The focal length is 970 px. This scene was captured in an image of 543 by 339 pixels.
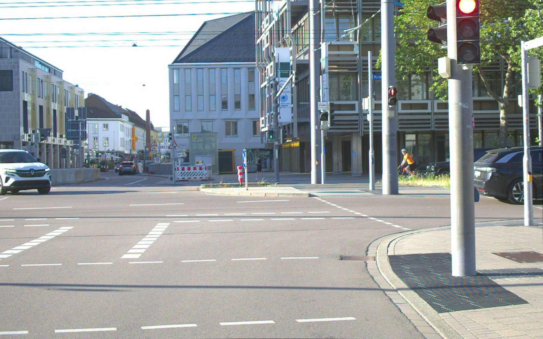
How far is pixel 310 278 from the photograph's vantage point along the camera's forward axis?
1158 centimetres

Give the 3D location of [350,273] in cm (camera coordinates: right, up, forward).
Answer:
(100, -132, 1195)

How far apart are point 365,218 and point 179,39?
1764 cm

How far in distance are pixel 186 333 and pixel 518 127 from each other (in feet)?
201

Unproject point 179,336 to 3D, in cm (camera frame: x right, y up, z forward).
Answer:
(-75, -141, 804)

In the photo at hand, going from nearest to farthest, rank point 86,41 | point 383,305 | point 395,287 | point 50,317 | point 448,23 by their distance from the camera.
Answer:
point 50,317, point 383,305, point 395,287, point 86,41, point 448,23

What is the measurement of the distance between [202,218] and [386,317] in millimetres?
12653

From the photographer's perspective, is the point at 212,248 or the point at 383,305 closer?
the point at 383,305

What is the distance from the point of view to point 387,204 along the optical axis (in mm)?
25434

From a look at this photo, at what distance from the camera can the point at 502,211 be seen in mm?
23471

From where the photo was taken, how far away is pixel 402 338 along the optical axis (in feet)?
26.0

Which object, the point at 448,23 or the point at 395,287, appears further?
the point at 448,23

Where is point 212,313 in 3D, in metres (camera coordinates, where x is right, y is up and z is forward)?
(-0.53, -1.37, 9.05)

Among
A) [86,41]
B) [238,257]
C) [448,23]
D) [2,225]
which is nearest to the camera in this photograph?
[238,257]

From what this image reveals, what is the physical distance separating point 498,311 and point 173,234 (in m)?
9.57

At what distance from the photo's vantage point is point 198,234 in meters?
17.7

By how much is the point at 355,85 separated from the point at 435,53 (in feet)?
48.2

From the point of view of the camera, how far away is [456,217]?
21925 millimetres

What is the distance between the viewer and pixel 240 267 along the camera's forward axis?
1260 cm

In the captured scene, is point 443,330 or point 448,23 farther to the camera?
point 448,23

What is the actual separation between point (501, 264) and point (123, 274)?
16.2 feet

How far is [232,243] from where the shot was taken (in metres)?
15.7

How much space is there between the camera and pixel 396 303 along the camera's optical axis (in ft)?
31.7
